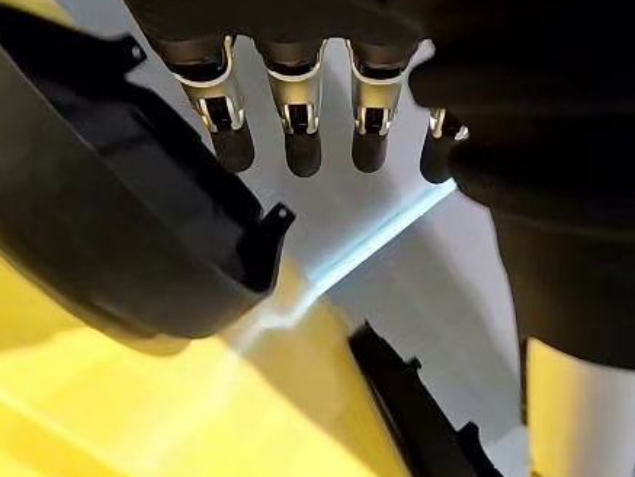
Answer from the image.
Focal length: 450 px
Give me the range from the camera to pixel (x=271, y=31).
8.8 centimeters
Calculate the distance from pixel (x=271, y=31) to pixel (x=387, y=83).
8.3 centimeters
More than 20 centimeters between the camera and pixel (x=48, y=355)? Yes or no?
no
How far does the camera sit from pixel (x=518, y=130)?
6.2 centimeters
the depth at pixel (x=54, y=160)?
16.1 centimeters
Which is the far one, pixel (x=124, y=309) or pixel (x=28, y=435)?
pixel (x=124, y=309)
